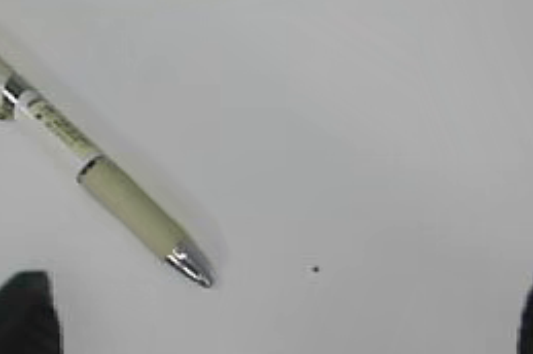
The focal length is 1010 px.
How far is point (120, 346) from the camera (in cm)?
32.0
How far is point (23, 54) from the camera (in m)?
0.344
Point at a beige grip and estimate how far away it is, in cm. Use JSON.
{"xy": [103, 175], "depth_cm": 32.2}
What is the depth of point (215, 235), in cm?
32.6
